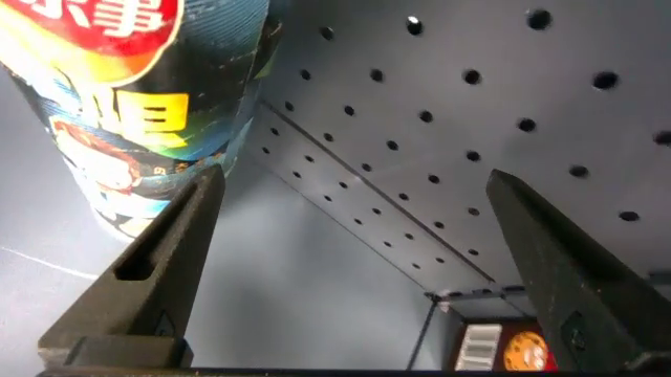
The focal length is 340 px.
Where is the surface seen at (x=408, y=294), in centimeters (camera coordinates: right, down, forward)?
(5.3, 7.3, 23.4)

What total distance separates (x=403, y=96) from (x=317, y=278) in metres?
0.13

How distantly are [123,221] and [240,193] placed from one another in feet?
0.23

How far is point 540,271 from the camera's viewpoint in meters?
0.09

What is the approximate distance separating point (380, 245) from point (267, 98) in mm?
117

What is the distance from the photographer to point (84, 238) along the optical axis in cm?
18.2

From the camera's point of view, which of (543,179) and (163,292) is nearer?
(163,292)

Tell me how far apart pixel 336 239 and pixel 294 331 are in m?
0.06

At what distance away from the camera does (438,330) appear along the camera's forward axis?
0.763 ft

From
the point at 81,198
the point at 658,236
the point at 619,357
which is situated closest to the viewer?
the point at 619,357

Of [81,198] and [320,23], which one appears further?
[81,198]

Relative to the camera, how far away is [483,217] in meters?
0.16

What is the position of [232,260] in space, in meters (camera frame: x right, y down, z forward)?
(-0.058, 0.043, 0.202)

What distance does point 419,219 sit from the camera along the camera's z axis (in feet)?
0.60

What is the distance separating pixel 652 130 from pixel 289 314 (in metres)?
0.18

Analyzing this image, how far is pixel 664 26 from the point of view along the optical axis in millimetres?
80

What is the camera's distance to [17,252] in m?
0.17

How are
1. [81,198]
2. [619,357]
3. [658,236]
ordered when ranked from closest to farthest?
[619,357], [658,236], [81,198]

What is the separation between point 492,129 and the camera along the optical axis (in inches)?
4.80

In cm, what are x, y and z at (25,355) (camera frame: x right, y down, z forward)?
(-13.9, 7.7, 15.7)

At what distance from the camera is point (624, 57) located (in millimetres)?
87

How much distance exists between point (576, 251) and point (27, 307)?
22.4 cm

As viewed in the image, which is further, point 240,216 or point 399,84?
point 240,216
